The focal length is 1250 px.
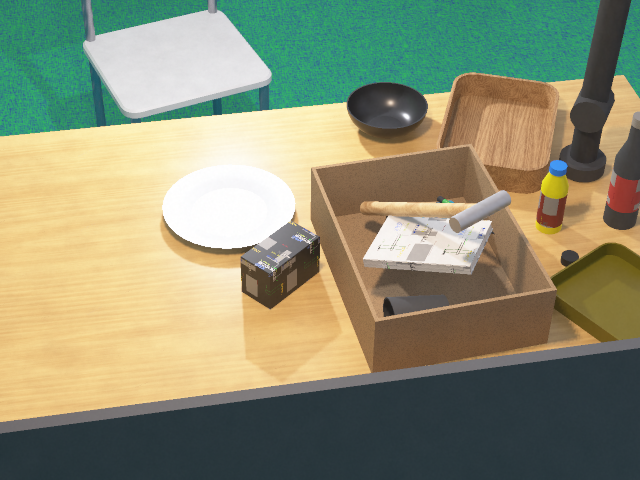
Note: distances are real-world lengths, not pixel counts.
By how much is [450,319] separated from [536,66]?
2600 mm

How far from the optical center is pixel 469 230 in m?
2.072

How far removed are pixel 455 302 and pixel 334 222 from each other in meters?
0.248

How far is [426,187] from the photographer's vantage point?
230.5 cm

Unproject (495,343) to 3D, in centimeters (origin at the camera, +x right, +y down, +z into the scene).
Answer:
(28.4, 16.7, 202.6)

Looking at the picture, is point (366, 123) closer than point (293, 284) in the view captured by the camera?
No

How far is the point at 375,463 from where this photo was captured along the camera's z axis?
6.061 feet

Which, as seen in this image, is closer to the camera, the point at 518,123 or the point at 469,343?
the point at 469,343

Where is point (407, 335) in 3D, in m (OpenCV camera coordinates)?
(0.137, 0.149, 1.960)

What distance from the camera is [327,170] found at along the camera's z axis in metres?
2.219

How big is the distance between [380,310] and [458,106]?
630 mm

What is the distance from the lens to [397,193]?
7.534 ft

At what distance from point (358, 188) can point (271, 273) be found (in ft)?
0.962

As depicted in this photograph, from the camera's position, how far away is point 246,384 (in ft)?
6.503

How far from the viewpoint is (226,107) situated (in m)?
4.181

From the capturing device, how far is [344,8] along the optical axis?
4.679 m

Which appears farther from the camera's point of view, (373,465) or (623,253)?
(623,253)
